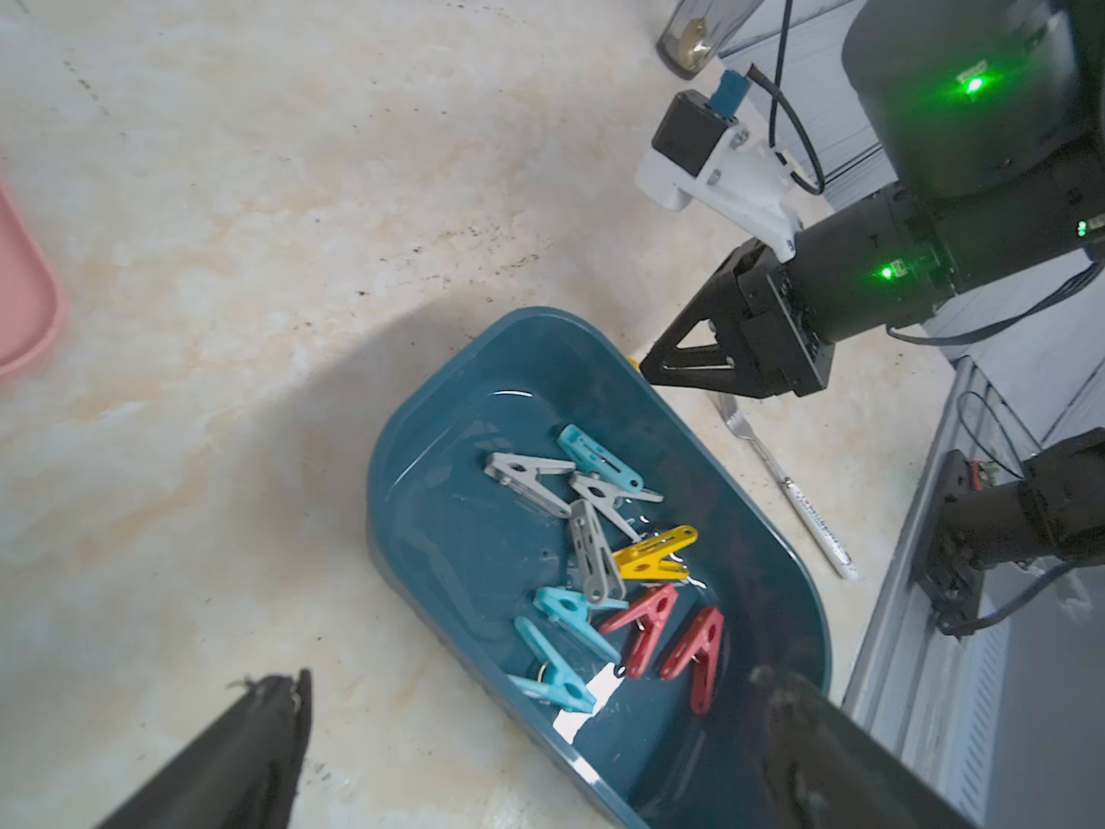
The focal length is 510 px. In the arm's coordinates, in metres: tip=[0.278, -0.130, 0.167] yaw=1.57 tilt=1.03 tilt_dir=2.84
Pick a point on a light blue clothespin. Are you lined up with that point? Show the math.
Light blue clothespin: pixel (556, 688)
Going straight down, the gripper lands at: (354, 686)
Gap right in the picture ≈ 0.093 m
Gap up in the picture ≈ -0.001 m
Picture right, in the arm's axes = (cos(yaw), sin(yaw)) = (cos(1.57), sin(1.57)) = (0.001, 1.000)
Picture up, in the arm's axes = (-sin(yaw), cos(yaw)) = (-1.000, 0.001)
Move = gap right * picture right + gap up * picture up = 0.093 * (0.001, 1.000) + (-0.001) * (-1.000, 0.001) = (0.001, 0.093) m
New position = tip + move = (0.278, -0.130) + (0.001, 0.093) = (0.279, -0.037) m
Distance to move = sqrt(0.001^2 + 0.093^2) = 0.093 m
Lined up (within 0.02 m)? 0.093 >= 0.02, so no
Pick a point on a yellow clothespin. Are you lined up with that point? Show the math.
Yellow clothespin: pixel (643, 561)
Going straight down, the gripper lands at: (354, 686)
Gap right in the picture ≈ 0.149 m
Gap up in the picture ≈ 0.058 m
Picture right, in the arm's axes = (cos(yaw), sin(yaw)) = (cos(1.57), sin(1.57)) = (0.001, 1.000)
Picture up, in the arm's axes = (-sin(yaw), cos(yaw)) = (-1.000, 0.001)
Move = gap right * picture right + gap up * picture up = 0.149 * (0.001, 1.000) + 0.058 * (-1.000, 0.001) = (-0.058, 0.149) m
New position = tip + move = (0.278, -0.130) + (-0.058, 0.149) = (0.220, 0.019) m
Distance to move = sqrt((-0.058)^2 + 0.149^2) = 0.160 m
Lined up (within 0.02 m)? 0.160 >= 0.02, so no
